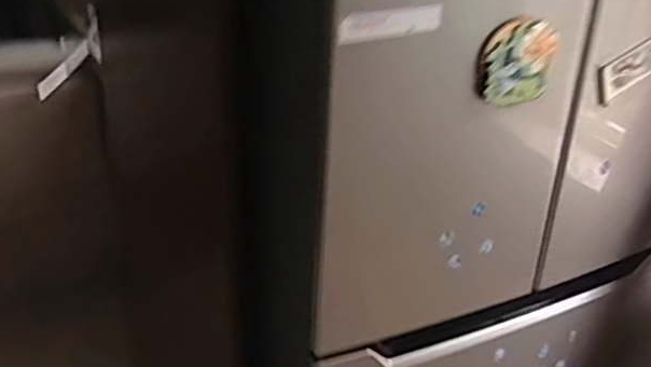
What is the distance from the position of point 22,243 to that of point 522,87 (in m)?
1.696

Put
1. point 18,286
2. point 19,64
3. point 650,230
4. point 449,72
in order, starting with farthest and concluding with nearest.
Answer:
point 18,286
point 19,64
point 650,230
point 449,72

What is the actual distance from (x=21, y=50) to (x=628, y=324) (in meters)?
1.528

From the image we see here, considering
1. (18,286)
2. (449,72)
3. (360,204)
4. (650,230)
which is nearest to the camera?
(360,204)

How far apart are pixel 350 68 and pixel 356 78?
1.3cm

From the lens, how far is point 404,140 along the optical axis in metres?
0.763

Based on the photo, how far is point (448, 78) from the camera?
84.7 centimetres

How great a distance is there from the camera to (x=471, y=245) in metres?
0.844

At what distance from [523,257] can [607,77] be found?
0.824ft

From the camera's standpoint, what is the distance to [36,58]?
187.2 cm

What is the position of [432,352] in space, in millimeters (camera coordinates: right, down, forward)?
(132, 206, 891)

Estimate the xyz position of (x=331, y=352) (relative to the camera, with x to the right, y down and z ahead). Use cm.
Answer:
(0.8, 18.8, 81.8)

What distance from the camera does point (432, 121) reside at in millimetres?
784

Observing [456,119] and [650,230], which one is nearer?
[456,119]

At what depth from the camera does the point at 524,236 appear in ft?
3.049

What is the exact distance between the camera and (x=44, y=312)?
213.7 cm

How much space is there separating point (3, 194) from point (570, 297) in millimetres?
1577

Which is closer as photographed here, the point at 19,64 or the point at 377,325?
the point at 377,325

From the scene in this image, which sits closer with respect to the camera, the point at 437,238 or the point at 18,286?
the point at 437,238

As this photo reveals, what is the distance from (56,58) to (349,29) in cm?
143.7

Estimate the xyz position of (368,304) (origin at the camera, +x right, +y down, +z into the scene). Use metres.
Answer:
(0.049, 0.136, 0.817)

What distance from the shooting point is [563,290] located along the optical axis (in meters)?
0.959

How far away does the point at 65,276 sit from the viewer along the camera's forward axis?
6.960 feet
